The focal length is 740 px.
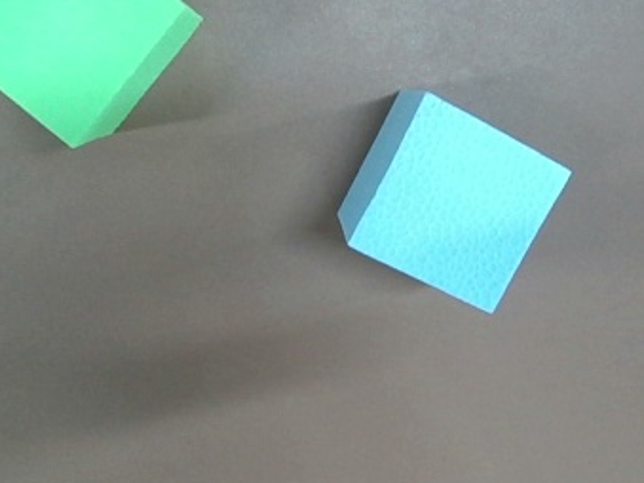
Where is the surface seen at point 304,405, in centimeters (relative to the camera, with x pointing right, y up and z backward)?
(-0.8, -7.5, -33.4)

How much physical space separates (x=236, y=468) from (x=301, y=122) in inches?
6.31

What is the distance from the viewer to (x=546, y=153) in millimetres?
314

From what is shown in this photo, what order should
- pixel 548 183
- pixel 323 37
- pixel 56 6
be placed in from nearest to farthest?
1. pixel 56 6
2. pixel 548 183
3. pixel 323 37

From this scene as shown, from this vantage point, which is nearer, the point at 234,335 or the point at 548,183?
the point at 548,183

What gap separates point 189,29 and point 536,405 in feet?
0.741

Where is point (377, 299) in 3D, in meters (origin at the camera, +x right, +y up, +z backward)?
(0.025, -0.026, -0.325)

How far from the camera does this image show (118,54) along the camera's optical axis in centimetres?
23.9

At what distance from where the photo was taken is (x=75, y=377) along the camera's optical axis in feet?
1.067

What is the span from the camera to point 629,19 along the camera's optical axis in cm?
30.4

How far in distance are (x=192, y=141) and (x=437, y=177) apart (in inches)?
4.25

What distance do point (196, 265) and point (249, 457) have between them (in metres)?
0.094

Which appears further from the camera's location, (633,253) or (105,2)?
(633,253)

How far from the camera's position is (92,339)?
0.322 metres

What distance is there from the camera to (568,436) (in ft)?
1.130

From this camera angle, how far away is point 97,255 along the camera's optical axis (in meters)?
0.314

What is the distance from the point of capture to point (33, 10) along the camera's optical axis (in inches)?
9.19
